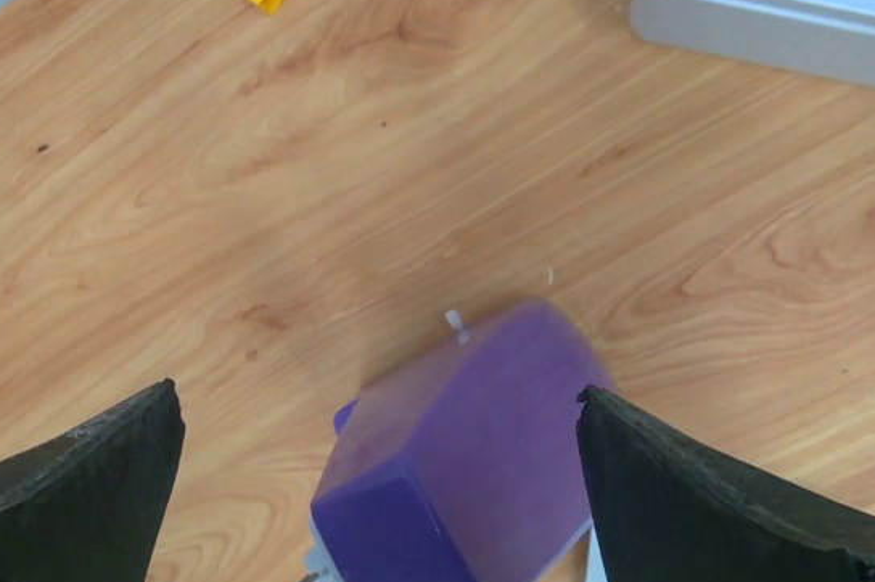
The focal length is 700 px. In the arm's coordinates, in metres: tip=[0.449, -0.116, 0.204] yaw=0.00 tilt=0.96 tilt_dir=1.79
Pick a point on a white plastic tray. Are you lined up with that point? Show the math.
White plastic tray: at (792, 0)
Spot straight below the gripper: (494, 367)
Gap right in the image ≈ 0.112 m
Gap up in the image ≈ 0.135 m
Image right, in the arm's axes = (cos(yaw), sin(yaw)) = (cos(0.00), sin(0.00)) = (1.000, 0.000)
Image up, in the arm's axes = (-sin(yaw), cos(yaw)) = (0.000, 1.000)
Move = gap right × image right + gap up × image up = 0.112 × (1.000, 0.000) + 0.135 × (0.000, 1.000) = (0.112, 0.135) m
Target = tip + move = (0.449, -0.116) + (0.112, 0.135) = (0.561, 0.019) m
Distance to move = √(0.112² + 0.135²) = 0.175 m
Lined up (within 0.02 m)? 0.175 ≥ 0.02, so no
